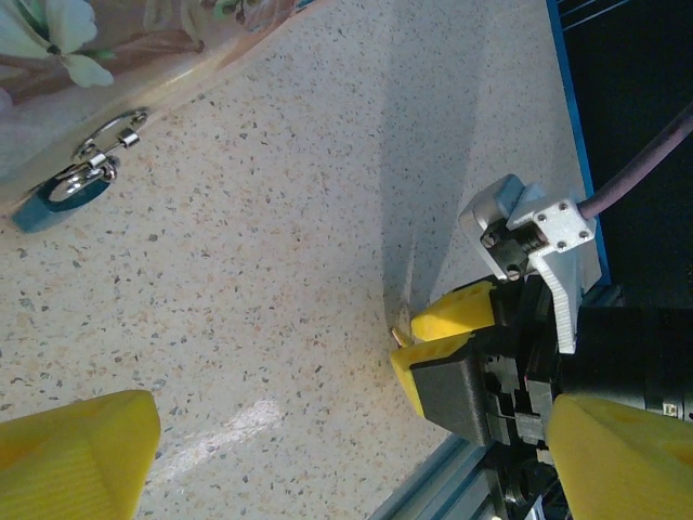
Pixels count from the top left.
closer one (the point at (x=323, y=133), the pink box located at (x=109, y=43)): the pink box located at (x=109, y=43)
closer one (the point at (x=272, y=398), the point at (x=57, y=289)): the point at (x=57, y=289)
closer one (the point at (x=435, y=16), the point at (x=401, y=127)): the point at (x=401, y=127)
